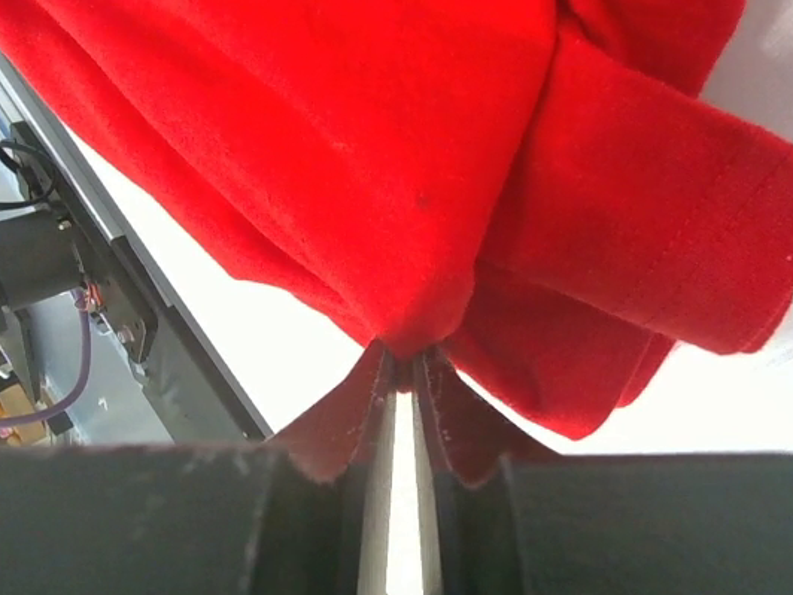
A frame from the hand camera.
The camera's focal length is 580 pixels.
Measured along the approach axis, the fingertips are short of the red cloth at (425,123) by 1.9 centimeters.
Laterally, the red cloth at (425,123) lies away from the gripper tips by 0.5 centimeters right.
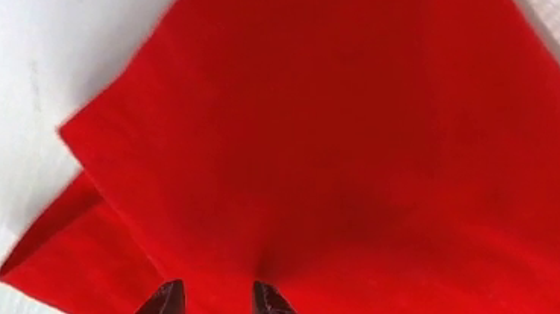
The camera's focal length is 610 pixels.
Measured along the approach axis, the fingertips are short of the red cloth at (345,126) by 1.9 centimeters.
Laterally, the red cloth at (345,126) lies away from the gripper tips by 3.2 centimeters right.
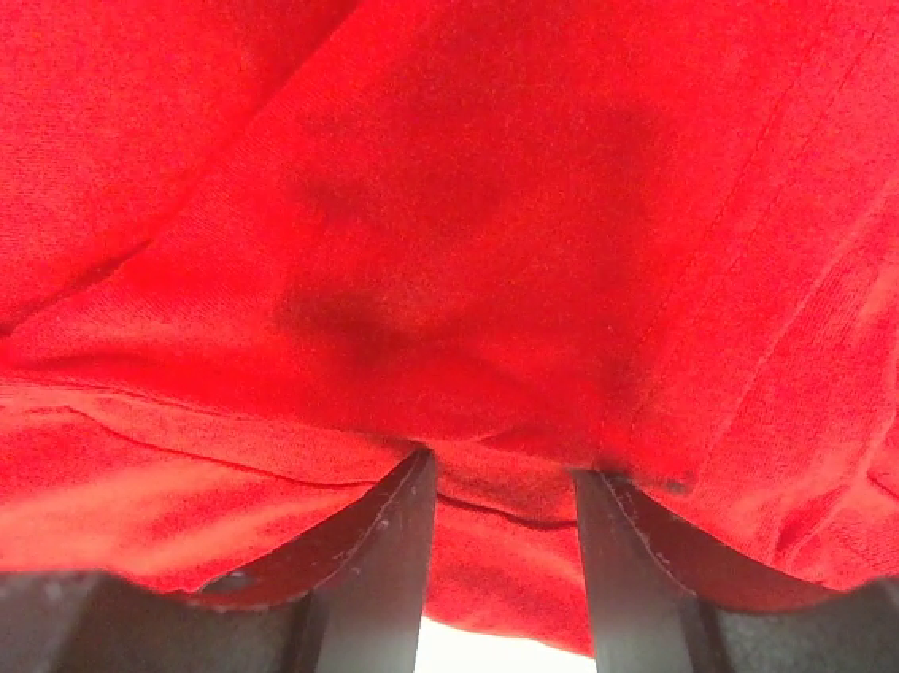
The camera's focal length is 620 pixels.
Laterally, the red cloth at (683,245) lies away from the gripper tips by 3.1 centimeters right.
